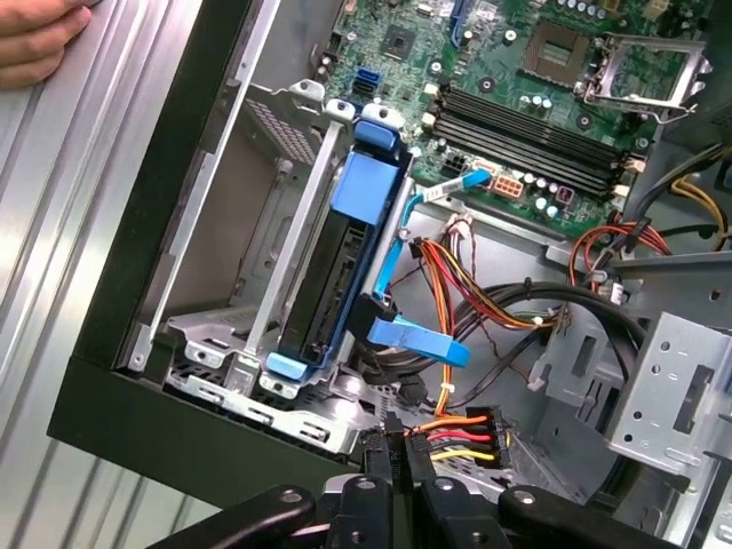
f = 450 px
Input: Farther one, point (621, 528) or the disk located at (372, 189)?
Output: The disk located at (372, 189)
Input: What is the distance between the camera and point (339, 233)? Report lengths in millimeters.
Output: Around 201 millimeters
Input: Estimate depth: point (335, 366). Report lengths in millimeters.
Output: Around 217 millimeters
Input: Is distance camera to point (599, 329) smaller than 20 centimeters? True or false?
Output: False
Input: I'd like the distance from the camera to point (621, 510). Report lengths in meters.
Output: Around 0.212 meters
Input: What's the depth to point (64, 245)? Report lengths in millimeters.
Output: Around 365 millimeters
